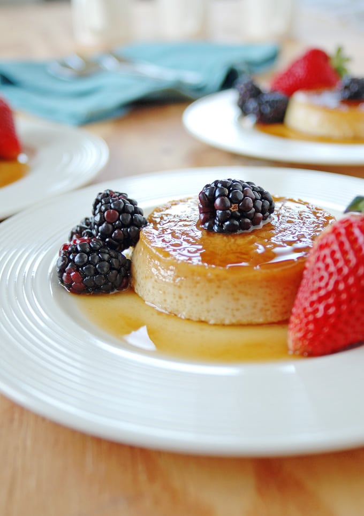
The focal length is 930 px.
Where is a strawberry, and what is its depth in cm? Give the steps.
Pixel: (310, 72)
Opposite edges: (270, 86), (347, 59)
Size in pixels = √((347 - 270)² + (86 - 59)²) = 82 px
Physical size ≈ 5.1 cm
Depth = focal length · physical size / size in pixels = 930 · 5.1 / 82 = 57.8 cm
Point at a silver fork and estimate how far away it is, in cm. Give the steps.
Pixel: (118, 65)
Opposite edges: (50, 63), (201, 76)
Size in pixels = √((201 - 50)² + (76 - 63)²) = 152 px
Physical size ≈ 11.5 cm
Depth = focal length · physical size / size in pixels = 930 · 11.5 / 152 = 70.4 cm
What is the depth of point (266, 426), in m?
0.259
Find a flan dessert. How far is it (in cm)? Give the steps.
Pixel: (225, 264)
Opposite edges: (130, 273), (307, 254)
Size in pixels = √((307 - 130)² + (273 - 254)²) = 178 px
Physical size ≈ 6.6 cm
Depth = focal length · physical size / size in pixels = 930 · 6.6 / 178 = 34.5 cm
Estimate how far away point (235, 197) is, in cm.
34.0
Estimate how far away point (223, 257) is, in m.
0.339
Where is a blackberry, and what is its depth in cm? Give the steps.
Pixel: (234, 206)
Opposite edges: (198, 207), (273, 204)
Size in pixels = √((273 - 198)² + (207 - 204)²) = 75 px
Physical size ≈ 2.8 cm
Depth = focal length · physical size / size in pixels = 930 · 2.8 / 75 = 34.7 cm
